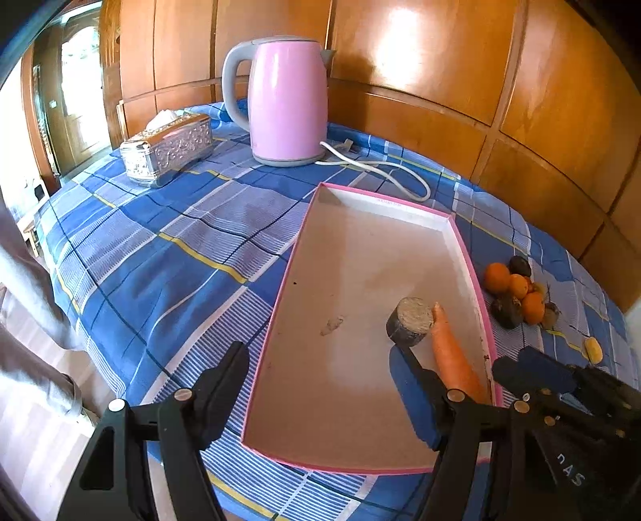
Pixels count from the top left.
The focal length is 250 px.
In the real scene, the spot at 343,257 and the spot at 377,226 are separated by 8 cm, point to point.
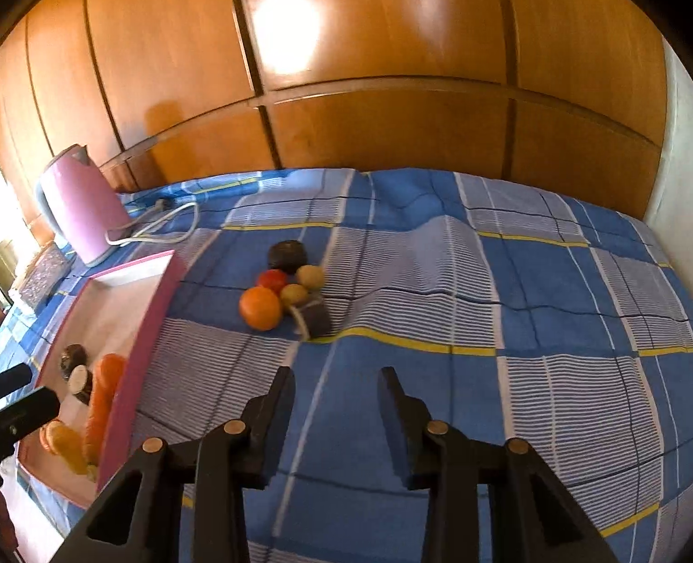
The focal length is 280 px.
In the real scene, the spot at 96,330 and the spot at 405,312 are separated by 37 cm, point to point.
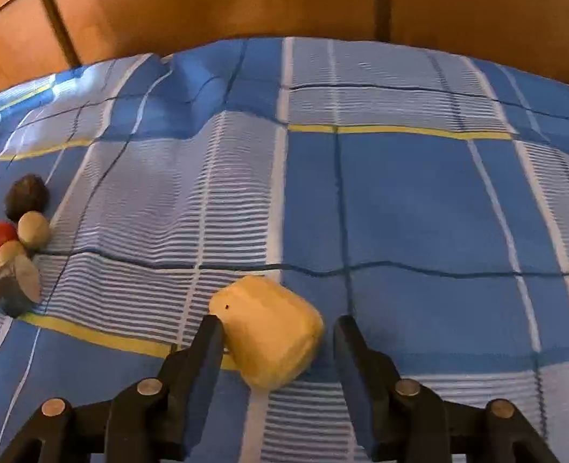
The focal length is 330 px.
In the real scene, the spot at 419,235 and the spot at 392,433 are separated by 12 cm, point to point.
